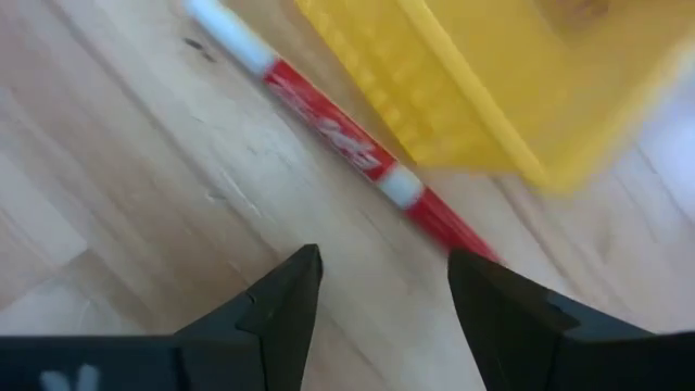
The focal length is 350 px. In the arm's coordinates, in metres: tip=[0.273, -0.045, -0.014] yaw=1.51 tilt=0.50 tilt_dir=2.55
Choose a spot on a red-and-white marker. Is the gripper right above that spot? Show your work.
Red-and-white marker: at (345, 139)
Spot straight below the gripper: (374, 254)
Gap right in the image ≈ -0.011 m
Gap up in the image ≈ 0.035 m
Image right, in the arm's axes = (cos(yaw), sin(yaw)) = (cos(1.51), sin(1.51)) = (0.061, 0.998)
Image up, in the arm's axes = (-sin(yaw), cos(yaw)) = (-0.998, 0.061)
Move = gap right * image right + gap up * image up = -0.011 * (0.061, 0.998) + 0.035 * (-0.998, 0.061) = (-0.036, -0.009) m
New position = tip + move = (0.273, -0.045) + (-0.036, -0.009) = (0.237, -0.054) m
Length of the move = sqrt((-0.036)^2 + (-0.009)^2) = 0.037 m
Lined up (within 0.02 m)? 0.037 >= 0.02, so no
